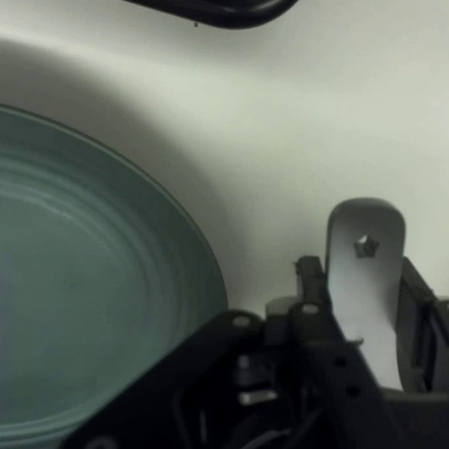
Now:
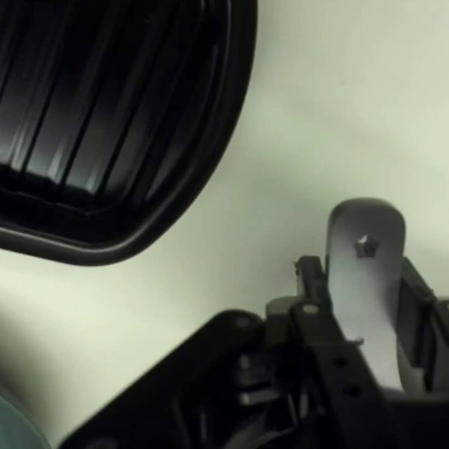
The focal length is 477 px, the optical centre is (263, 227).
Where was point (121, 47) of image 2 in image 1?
out of view
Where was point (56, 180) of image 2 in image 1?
out of view
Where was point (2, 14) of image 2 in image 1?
out of view
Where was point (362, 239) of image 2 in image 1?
moved
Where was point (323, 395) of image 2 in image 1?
on the gripper
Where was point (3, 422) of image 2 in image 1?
[164, 241]
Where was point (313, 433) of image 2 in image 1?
on the gripper
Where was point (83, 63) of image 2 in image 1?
out of view
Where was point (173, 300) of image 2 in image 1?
[326, 96]
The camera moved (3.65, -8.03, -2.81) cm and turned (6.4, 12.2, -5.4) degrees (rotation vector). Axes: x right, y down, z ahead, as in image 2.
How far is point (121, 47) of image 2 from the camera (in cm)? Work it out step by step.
Match in image 1: out of view, so can't triangulate
Depth by eye ≈ 20.6 cm
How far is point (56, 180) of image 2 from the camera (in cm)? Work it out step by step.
Match in image 1: out of view, so can't triangulate
Depth by eye ≈ 22.3 cm
